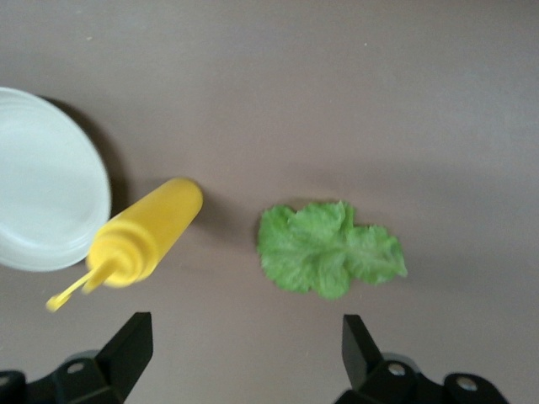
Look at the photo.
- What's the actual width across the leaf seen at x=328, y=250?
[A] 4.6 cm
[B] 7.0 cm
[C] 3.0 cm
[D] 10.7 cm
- [D] 10.7 cm
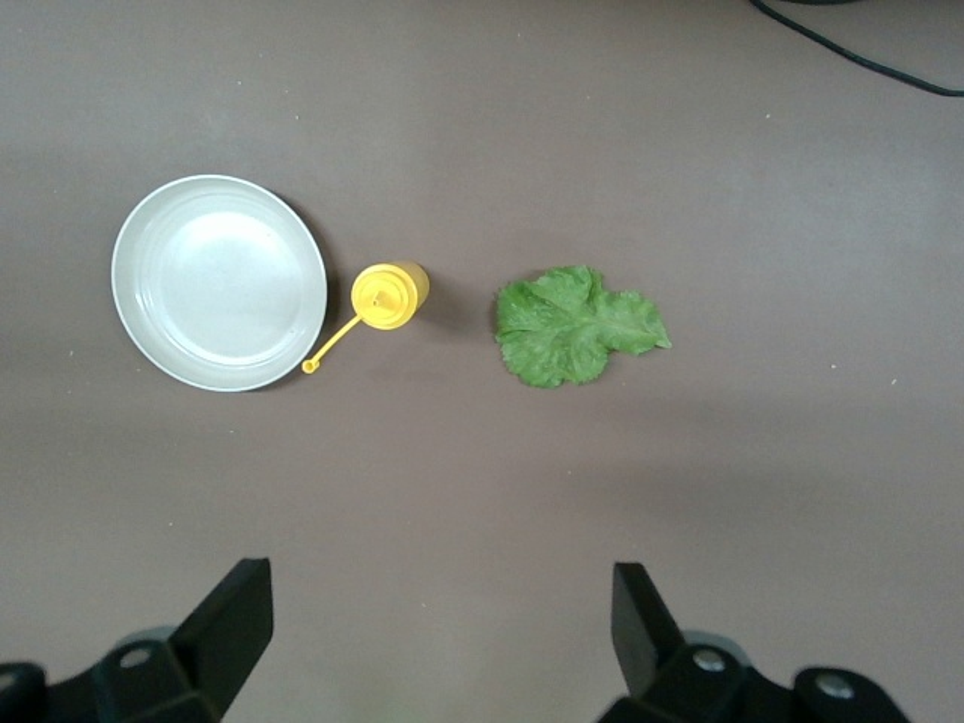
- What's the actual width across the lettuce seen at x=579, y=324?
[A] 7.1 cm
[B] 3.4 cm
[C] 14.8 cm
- [C] 14.8 cm
